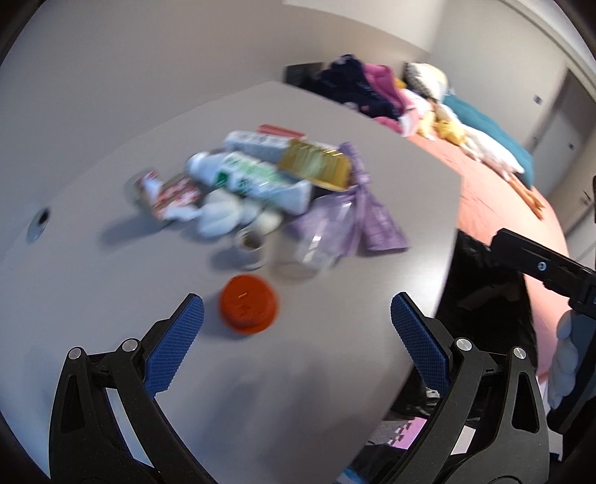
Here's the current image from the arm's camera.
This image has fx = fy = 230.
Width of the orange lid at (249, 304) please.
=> 4.2cm
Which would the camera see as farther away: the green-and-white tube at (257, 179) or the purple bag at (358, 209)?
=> the purple bag
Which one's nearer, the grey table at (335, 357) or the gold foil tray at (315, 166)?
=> the grey table
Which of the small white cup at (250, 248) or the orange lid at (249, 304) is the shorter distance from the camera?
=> the orange lid
